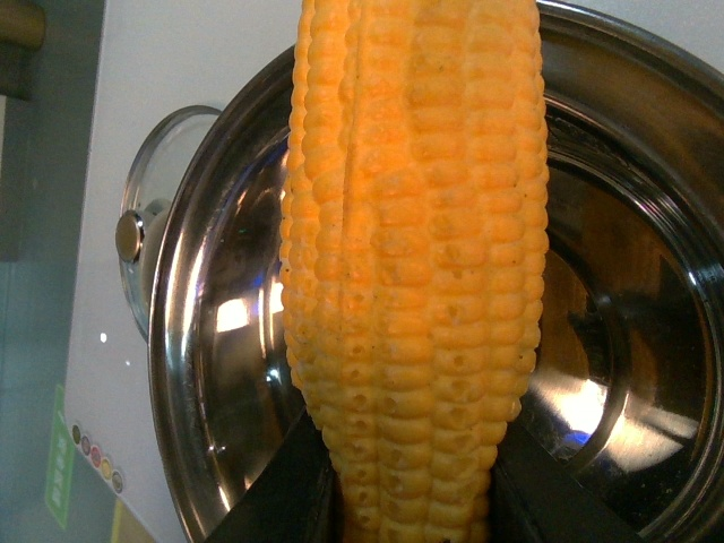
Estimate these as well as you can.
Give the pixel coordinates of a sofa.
Sofa not found
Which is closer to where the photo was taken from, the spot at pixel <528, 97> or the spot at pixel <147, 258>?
spot at pixel <528, 97>
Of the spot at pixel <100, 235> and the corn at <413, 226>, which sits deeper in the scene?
spot at pixel <100, 235>
